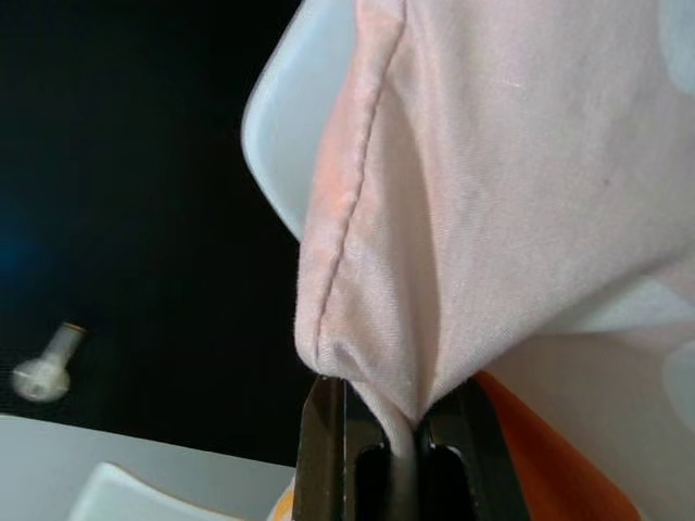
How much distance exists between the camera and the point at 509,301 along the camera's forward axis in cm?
7.2

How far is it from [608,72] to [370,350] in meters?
0.062

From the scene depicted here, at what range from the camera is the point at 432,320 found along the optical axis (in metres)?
0.073

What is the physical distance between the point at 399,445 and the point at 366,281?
26mm

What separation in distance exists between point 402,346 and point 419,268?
1.3 cm

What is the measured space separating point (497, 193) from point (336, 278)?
31mm

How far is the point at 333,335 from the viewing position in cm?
6.8

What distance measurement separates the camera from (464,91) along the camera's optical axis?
79 millimetres

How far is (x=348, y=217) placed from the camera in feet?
0.244

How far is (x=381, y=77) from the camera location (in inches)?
3.32

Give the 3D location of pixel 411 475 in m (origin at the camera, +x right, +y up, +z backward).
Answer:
(0.010, -0.034, -0.067)

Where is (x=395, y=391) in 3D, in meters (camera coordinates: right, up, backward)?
(0.008, -0.021, -0.069)

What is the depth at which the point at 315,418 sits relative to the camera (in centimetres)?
6.7

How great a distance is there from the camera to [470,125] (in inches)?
3.06

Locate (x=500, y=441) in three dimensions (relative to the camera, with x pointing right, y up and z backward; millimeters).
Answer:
(23, -28, -67)

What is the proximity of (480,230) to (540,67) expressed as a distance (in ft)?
0.102

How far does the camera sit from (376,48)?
8.5cm
